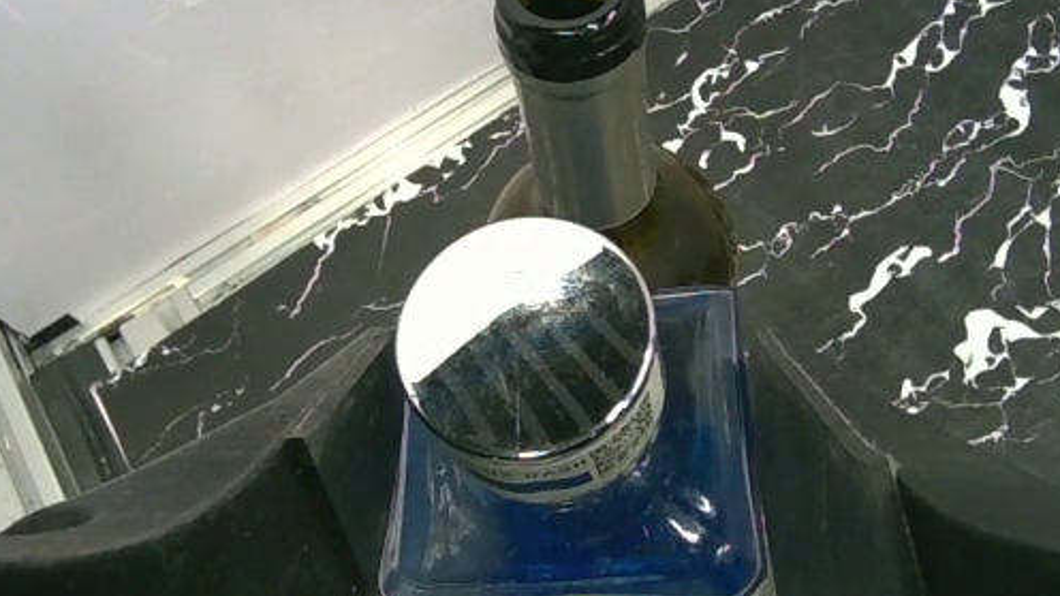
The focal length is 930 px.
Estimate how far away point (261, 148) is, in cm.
52.0
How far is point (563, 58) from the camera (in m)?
0.171
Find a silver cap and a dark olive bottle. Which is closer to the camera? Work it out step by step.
Silver cap: at (524, 336), depth: about 11.6 cm
Dark olive bottle: at (605, 180), depth: about 20.6 cm
Compare the depths: 11.6 < 20.6
Closer: silver cap
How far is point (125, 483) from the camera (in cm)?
8.6
